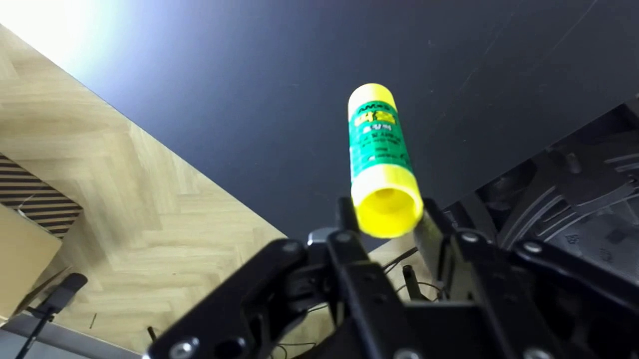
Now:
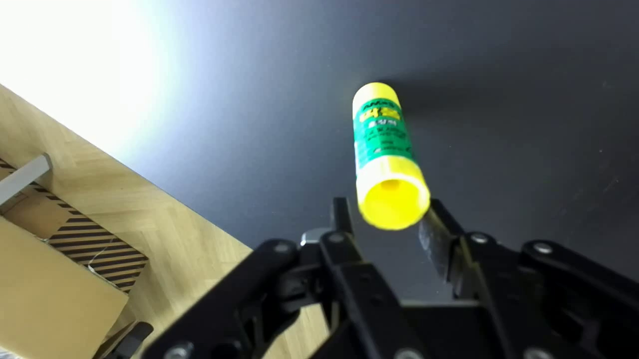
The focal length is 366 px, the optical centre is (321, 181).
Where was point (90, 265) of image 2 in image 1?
[20, 210]
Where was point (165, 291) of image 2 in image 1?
[101, 242]
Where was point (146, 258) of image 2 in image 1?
[79, 207]
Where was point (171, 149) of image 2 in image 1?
[116, 68]
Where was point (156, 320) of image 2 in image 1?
[90, 272]
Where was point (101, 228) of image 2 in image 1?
[29, 175]
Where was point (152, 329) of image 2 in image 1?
[86, 280]
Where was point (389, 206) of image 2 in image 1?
moved
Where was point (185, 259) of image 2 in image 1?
[121, 209]
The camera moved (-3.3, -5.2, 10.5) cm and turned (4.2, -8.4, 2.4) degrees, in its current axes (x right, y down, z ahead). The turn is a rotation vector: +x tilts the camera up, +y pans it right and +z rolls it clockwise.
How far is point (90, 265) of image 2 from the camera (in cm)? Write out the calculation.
In image 1: (20, 210)
Lens distortion: small
Without the rotation = (20, 210) rotated by (-4.2, 8.4, -2.4) degrees = (100, 243)
Shift in y = 243 − 265 = -22 px
Pixels from centre = 243 − 181 = 62 px
Depth = (focal length × move down − pixels from centre × move ahead) / shift = (366 × (-5.2) − 62 × 10.5) / (-22) = (-1903.2 − 651) / (-22) = -2554.2 / (-22) = 116.1 cm
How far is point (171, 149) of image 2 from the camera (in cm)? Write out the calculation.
In image 1: (116, 68)
Lens distortion: small
Without the rotation = (116, 68) rotated by (-4.2, 8.4, -2.4) degrees = (181, 110)
Shift in y = 110 − 149 = -39 px
Pixels from centre = 110 − 181 = -71 px
Depth = (focal length × move down − pixels from centre × move ahead) / shift = (366 × (-5.2) − (-71) × 10.5) / (-39) = (-1903.2 − (-745.5)) / (-39) = -1157.7 / (-39) = 29.7 cm
